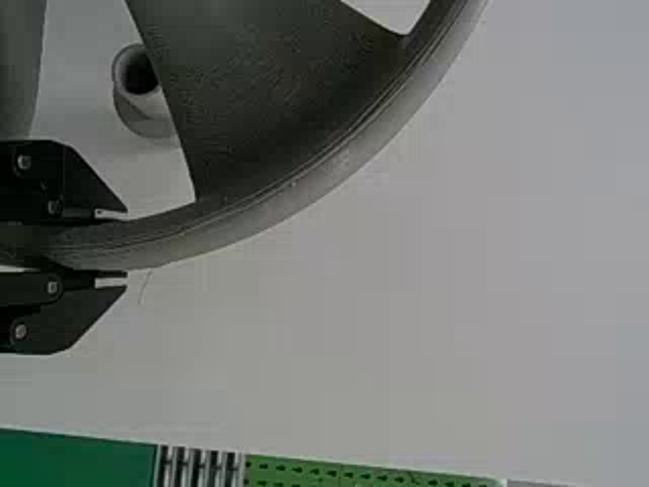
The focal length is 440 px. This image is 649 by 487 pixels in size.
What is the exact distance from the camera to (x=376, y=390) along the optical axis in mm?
397

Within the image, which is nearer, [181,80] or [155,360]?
[181,80]

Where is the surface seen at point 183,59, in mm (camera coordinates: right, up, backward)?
(-45, 59, -139)

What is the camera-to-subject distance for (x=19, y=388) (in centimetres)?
37.5

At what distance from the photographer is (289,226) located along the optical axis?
1.293 feet

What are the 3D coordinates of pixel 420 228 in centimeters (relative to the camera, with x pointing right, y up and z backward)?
(8.6, 1.4, -40.1)

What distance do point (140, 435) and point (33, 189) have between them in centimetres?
33.9

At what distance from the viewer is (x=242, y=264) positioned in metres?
0.391

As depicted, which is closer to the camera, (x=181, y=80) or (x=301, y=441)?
(x=181, y=80)

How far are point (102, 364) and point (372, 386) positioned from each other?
9.59 inches

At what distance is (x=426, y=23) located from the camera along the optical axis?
12.1 cm

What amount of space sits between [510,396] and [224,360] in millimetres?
262

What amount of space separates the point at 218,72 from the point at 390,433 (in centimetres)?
35.6

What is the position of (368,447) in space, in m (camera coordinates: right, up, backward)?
(0.039, -0.185, -0.396)

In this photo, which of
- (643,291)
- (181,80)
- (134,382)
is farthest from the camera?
(643,291)

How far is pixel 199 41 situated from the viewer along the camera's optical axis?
5.44 inches

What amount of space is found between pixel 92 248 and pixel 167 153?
29.2 centimetres

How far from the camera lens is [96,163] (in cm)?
38.5

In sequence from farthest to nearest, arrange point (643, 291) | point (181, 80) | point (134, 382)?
point (643, 291)
point (134, 382)
point (181, 80)

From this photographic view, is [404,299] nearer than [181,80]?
No

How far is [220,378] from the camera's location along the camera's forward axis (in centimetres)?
38.8

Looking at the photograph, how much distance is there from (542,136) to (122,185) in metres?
0.384

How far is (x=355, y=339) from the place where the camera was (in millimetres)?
396
